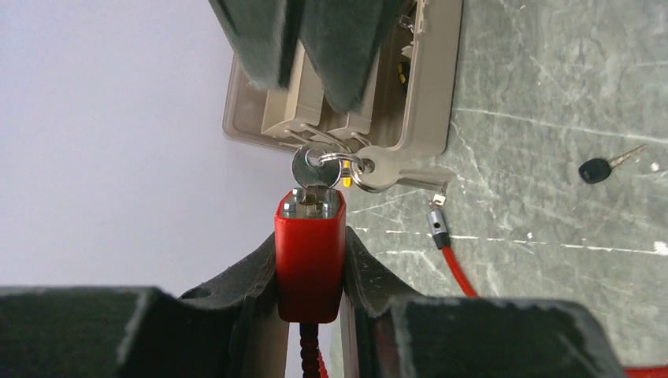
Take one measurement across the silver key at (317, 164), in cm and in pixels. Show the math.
Real size ~ 1.4 cm
Endpoints: (291, 165), (340, 164)
Size in pixels = sqrt((340 - 291)**2 + (165 - 164)**2) = 49 px
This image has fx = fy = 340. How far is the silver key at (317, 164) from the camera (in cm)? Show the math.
Depth = focal length * real size / size in pixels = 340 * 1.4 / 49 = 9.7 cm
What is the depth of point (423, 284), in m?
0.57
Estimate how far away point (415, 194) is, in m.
0.62
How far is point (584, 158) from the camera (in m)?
0.39
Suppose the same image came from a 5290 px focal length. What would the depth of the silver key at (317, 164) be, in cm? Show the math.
Depth = focal length * real size / size in pixels = 5290 * 1.4 / 49 = 151.1 cm
